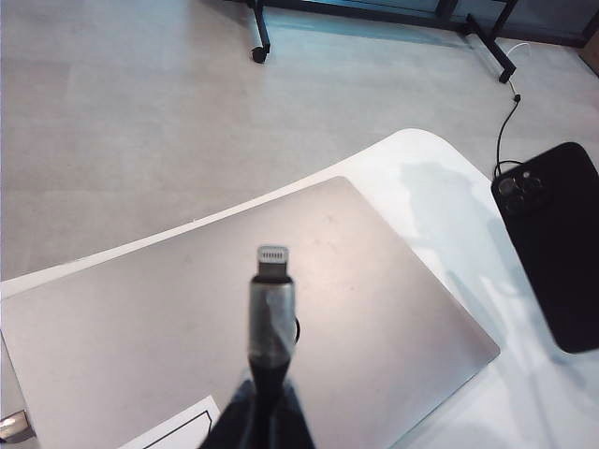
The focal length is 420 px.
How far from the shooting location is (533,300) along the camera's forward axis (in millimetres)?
432

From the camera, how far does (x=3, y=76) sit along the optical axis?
1.436m

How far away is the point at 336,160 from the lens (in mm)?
1546

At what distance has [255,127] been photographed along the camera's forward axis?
1555mm

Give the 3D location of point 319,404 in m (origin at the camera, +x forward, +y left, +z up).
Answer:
(0.302, -0.009, -0.127)

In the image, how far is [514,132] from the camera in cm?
192.7

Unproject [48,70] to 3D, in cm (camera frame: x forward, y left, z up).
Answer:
(150.0, 91.2, 54.7)

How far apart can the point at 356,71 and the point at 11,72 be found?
1.347m

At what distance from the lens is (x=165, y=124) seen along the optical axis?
146.2 cm

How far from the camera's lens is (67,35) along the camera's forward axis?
1655 mm

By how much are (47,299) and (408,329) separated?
0.907 ft

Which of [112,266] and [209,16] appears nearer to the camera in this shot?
[112,266]

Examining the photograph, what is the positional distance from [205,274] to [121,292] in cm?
6.3

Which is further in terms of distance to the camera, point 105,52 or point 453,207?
point 105,52

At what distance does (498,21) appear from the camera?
7.501 feet

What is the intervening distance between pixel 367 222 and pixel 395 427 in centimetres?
18.9

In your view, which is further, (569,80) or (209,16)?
(569,80)
